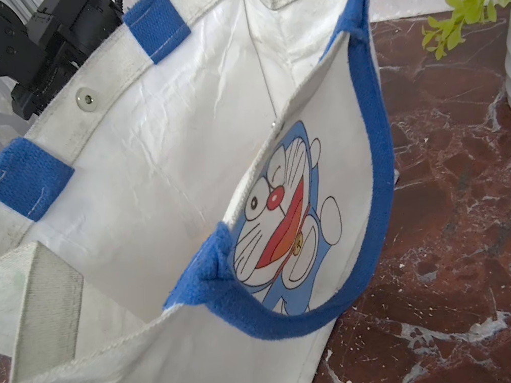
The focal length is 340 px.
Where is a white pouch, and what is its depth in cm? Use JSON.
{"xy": [208, 148], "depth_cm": 33.0}
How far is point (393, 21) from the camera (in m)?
0.530
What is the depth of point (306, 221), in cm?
29.8
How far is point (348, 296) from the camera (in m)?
0.272
